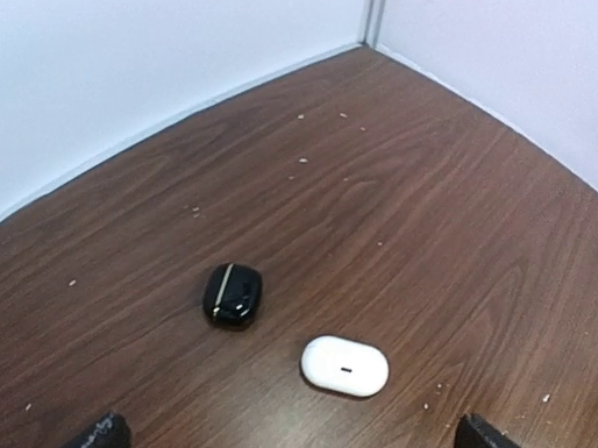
Please tell me the depth of the closed black case at <234, 292> as seen from the camera.
1. 31 centimetres
2. 48 centimetres
3. 20 centimetres
=> 1
How wide does the closed black case at <234, 292> measure?
1. 5 centimetres
2. 1 centimetre
3. 2 centimetres
4. 3 centimetres
=> 1
What's the distance from my viewpoint to the closed white charging case at <347, 364>?
1. 15 centimetres
2. 28 centimetres
=> 2
